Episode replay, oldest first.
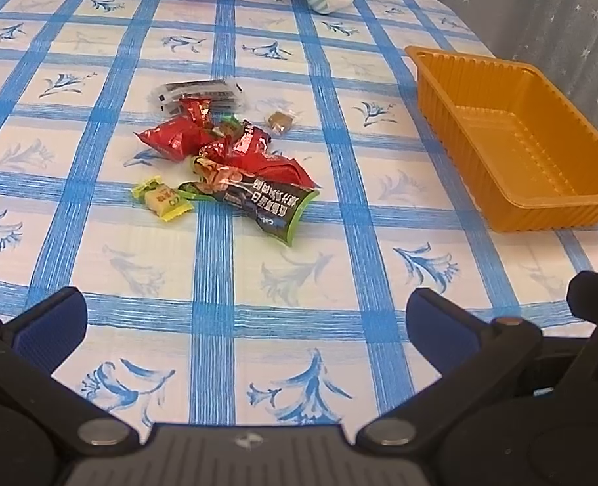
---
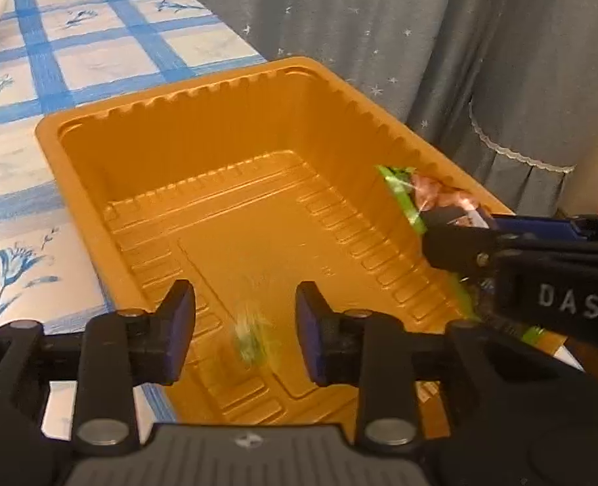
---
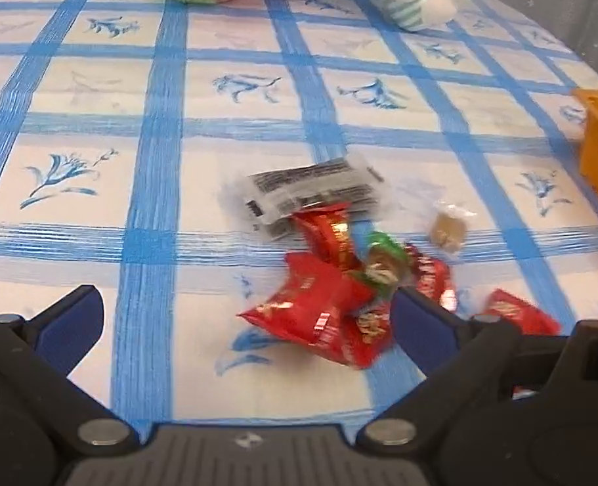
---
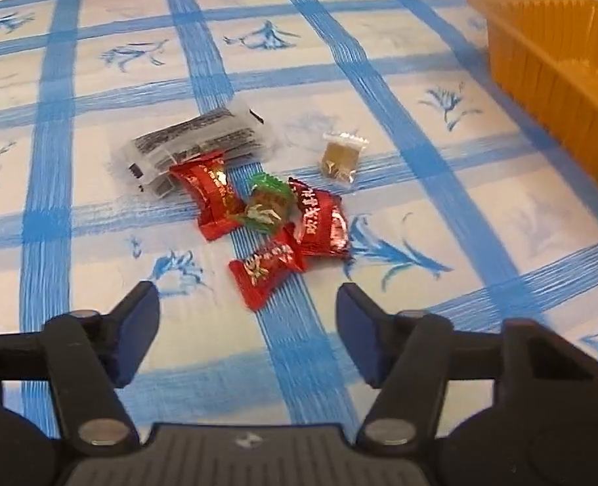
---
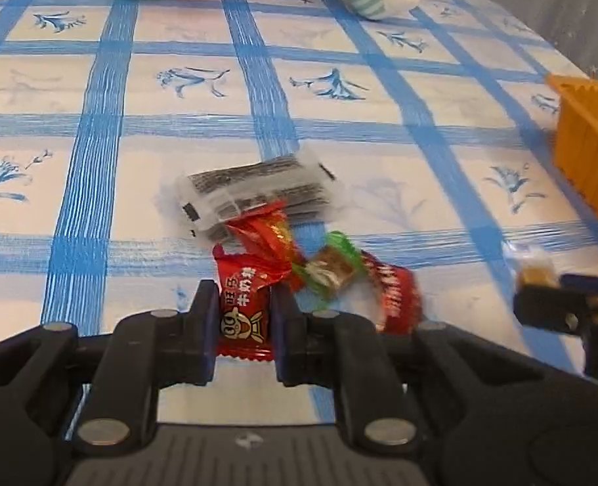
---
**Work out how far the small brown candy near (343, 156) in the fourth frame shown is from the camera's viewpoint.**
Roughly 28.9cm.

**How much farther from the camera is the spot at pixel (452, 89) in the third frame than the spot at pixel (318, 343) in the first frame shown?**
10.4cm.

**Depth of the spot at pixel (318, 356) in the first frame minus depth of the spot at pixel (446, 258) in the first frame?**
Roughly -8.3cm.

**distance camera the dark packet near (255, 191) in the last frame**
Roughly 24.7cm.

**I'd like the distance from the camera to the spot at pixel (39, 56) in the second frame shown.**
Roughly 40.4cm.

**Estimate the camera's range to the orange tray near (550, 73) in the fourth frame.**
Roughly 30.0cm.

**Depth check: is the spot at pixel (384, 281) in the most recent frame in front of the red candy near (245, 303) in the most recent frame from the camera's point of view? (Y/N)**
N.

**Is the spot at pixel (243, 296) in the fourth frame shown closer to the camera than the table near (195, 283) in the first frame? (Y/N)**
Y.

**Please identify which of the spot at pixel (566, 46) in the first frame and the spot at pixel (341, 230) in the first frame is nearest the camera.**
The spot at pixel (341, 230) in the first frame.

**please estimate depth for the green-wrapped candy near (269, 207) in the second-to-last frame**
Roughly 25.3cm.

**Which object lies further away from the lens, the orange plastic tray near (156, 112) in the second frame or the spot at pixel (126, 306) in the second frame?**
The orange plastic tray near (156, 112) in the second frame.

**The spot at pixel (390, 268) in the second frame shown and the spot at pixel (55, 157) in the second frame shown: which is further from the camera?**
The spot at pixel (390, 268) in the second frame shown.

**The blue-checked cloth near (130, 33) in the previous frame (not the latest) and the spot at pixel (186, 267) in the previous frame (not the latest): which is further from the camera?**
The blue-checked cloth near (130, 33) in the previous frame (not the latest).

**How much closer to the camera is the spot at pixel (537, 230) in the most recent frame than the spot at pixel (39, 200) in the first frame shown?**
5.0cm.

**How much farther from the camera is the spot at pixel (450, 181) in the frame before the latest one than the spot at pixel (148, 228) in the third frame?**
4.1cm.

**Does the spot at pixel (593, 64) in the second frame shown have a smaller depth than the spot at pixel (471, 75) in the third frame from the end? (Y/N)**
N.

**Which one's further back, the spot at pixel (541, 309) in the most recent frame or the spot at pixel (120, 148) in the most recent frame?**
The spot at pixel (120, 148) in the most recent frame.

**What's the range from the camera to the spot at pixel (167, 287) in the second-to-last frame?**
Roughly 23.4cm.

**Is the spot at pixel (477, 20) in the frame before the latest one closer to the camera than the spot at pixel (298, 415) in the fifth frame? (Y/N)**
N.

